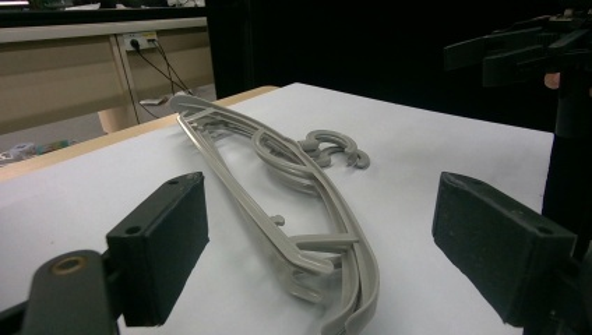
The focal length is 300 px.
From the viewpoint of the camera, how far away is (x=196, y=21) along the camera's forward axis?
5.310ft

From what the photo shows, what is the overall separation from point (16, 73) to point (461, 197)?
61.24 inches

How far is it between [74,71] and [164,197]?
155.3cm

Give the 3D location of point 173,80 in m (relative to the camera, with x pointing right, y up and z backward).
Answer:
(-0.660, 0.474, -1.646)

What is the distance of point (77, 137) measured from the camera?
181.3cm

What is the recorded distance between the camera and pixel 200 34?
167.6 cm

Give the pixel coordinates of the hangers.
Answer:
(293, 203)

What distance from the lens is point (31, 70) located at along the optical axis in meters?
1.162

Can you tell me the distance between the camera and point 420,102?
963 mm

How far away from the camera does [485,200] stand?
0.255ft

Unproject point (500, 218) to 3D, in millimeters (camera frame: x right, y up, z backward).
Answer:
(50, -12, -73)

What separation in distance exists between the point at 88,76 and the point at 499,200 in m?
1.631

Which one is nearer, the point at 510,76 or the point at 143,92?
the point at 510,76

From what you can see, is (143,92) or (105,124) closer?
(143,92)

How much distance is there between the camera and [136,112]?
61.78 inches

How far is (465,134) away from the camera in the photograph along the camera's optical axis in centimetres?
48.3

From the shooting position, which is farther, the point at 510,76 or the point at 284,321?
the point at 510,76

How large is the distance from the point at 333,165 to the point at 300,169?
0.263ft
